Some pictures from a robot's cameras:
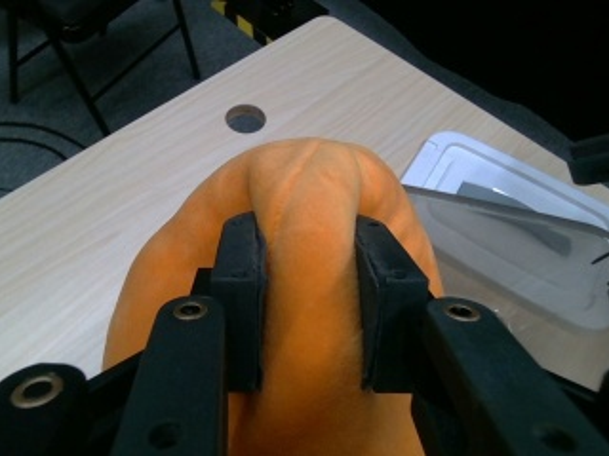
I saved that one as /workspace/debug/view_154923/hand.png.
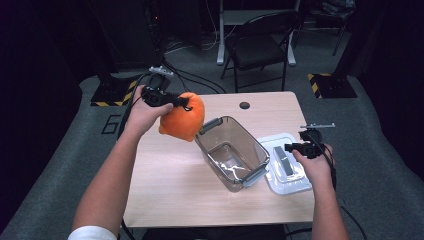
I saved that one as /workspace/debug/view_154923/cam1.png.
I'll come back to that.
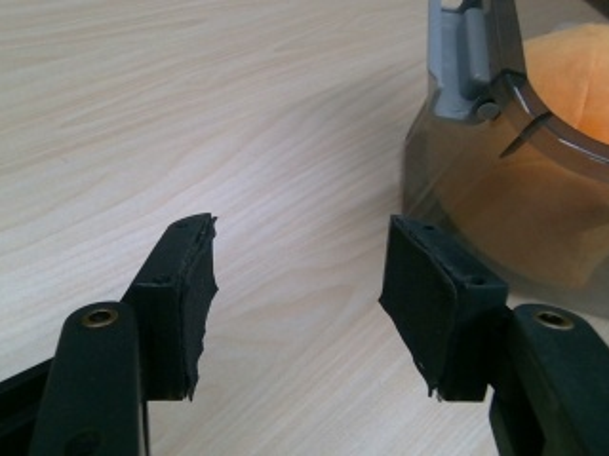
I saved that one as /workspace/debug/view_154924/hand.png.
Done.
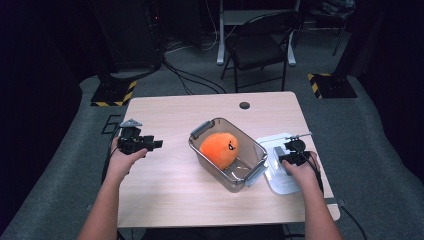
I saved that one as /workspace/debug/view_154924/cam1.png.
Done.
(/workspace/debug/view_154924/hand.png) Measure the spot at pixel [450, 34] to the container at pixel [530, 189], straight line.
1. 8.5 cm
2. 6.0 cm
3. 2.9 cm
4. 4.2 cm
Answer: 1. 8.5 cm
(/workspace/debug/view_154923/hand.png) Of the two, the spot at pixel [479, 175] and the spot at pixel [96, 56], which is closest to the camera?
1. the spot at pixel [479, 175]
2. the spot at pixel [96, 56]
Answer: 1. the spot at pixel [479, 175]
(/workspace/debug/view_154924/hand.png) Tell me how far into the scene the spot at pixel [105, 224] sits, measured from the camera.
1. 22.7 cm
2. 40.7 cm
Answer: 1. 22.7 cm
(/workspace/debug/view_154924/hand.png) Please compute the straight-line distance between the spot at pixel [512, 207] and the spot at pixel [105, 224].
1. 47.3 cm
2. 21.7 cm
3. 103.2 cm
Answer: 2. 21.7 cm
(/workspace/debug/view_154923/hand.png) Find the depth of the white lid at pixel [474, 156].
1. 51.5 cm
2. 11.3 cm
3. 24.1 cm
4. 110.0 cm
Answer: 1. 51.5 cm
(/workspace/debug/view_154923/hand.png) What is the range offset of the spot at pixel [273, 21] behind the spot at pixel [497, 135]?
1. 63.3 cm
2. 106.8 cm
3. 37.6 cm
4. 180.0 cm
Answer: 2. 106.8 cm
